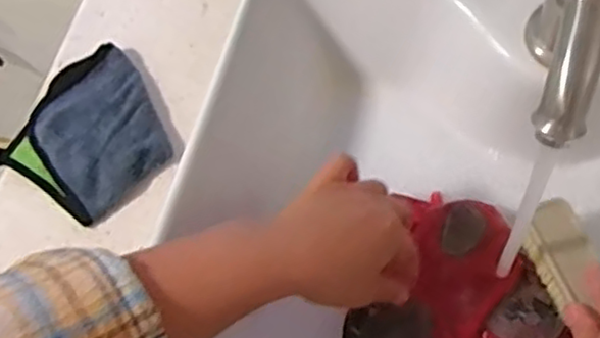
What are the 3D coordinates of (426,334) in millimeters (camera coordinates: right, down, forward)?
(88, 115, 456)

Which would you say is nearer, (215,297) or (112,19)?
(215,297)

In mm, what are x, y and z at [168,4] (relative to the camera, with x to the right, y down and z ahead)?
(-113, -147, 660)

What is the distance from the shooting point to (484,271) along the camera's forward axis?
47.2 centimetres

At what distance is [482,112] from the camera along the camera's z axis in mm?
532

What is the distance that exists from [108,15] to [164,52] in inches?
2.61

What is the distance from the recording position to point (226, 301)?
355 mm

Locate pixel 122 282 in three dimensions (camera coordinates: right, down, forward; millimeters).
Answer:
(-81, 55, 339)

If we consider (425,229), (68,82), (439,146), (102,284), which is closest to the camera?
(102,284)

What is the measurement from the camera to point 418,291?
0.467 m

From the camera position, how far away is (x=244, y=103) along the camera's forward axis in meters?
0.499

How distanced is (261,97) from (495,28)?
184 mm

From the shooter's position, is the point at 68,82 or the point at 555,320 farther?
the point at 68,82

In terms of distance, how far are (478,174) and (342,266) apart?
0.212m

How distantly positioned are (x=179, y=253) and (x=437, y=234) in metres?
0.214

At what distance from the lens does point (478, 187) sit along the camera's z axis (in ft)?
1.790

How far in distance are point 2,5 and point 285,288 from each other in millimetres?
838

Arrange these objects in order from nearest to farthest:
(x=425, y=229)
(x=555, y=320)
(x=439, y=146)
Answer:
(x=555, y=320) → (x=425, y=229) → (x=439, y=146)

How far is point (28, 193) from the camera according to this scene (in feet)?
1.949

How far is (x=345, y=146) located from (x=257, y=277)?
235 millimetres

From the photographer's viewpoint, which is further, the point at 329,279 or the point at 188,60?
the point at 188,60

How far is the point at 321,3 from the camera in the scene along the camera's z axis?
52.3 centimetres

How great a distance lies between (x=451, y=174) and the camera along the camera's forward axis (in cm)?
55.0
